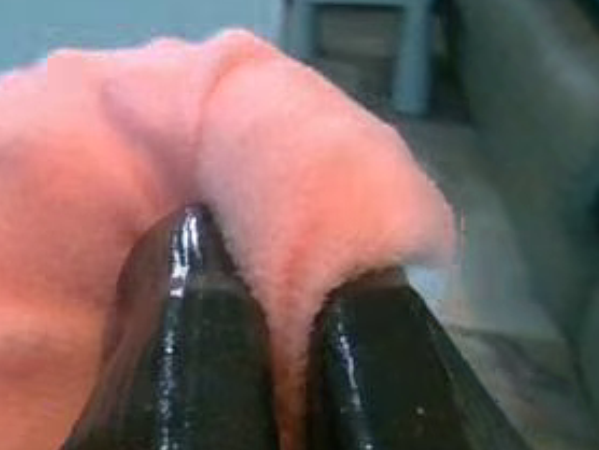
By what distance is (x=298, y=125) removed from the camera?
0.092 meters

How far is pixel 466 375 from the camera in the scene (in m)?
0.070

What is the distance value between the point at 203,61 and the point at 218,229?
0.099 ft

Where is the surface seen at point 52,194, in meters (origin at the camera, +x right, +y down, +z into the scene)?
(-0.028, -0.003, 0.099)

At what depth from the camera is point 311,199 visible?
3.18 inches

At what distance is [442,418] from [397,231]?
0.020 metres

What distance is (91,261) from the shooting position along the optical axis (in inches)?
3.83

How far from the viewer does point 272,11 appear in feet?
2.661

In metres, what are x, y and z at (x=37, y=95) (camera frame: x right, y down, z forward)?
(-0.034, -0.017, 0.112)

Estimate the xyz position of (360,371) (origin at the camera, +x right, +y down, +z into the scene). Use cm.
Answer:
(0.4, 1.1, 6.7)

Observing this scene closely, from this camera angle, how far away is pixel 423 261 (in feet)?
0.270

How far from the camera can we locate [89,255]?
0.320ft

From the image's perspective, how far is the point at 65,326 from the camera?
92 mm

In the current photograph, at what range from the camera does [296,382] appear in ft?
0.242

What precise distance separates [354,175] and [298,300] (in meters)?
0.014
